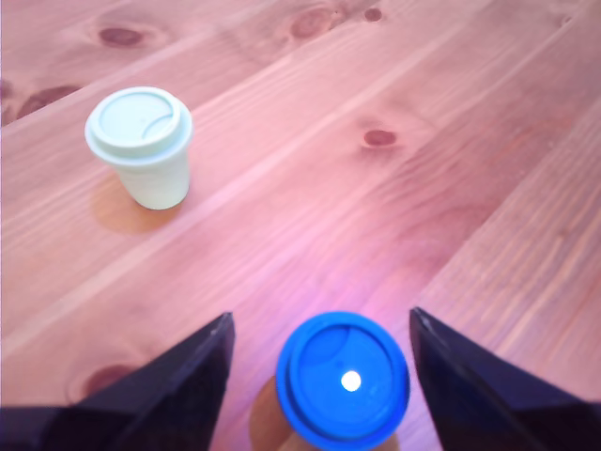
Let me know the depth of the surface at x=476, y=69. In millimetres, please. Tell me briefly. Somewhere near 248mm.
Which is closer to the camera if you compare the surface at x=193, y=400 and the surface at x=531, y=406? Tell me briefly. The surface at x=531, y=406 is in front.
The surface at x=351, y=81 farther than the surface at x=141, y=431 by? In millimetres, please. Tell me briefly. The surface at x=351, y=81 is farther by 160mm.
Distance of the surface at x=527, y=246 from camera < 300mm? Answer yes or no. yes
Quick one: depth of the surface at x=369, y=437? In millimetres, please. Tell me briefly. Close to 109mm.
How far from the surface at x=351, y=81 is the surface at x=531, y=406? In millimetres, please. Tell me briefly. The distance is about 197mm.
